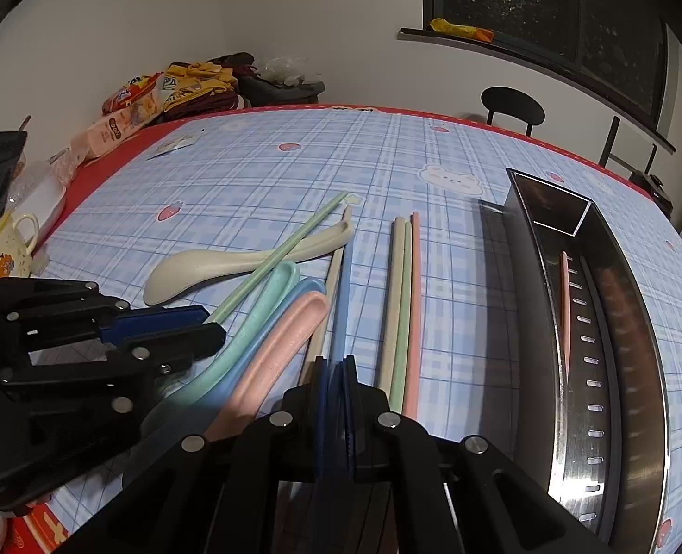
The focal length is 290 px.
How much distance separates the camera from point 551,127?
2.871ft

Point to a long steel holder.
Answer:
(622,354)

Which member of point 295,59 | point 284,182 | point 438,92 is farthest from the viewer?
point 438,92

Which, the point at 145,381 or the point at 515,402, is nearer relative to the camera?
the point at 145,381

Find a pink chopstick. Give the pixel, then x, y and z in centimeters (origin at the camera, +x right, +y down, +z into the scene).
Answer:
(565, 298), at (15.3, 1.2, 15.0)

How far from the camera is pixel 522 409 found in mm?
108

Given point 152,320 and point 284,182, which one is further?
point 284,182

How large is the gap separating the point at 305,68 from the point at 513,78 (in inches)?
32.72

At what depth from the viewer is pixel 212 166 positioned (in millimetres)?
297

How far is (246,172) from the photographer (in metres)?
0.275

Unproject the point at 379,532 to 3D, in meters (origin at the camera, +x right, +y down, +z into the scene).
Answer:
(0.016, 0.101, 0.078)

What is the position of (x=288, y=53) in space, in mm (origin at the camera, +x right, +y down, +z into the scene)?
(-211, -958, 923)

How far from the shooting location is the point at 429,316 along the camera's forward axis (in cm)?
15.2

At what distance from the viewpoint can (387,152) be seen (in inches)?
11.76

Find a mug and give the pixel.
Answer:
[15, 243]

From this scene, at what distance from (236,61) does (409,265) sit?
1139 mm

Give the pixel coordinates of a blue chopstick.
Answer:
[342,289]

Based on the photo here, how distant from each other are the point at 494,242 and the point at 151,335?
0.737 feet

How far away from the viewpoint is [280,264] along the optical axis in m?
0.158

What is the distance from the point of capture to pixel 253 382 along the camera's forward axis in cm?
11.6

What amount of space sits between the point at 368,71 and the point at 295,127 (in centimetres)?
87.3
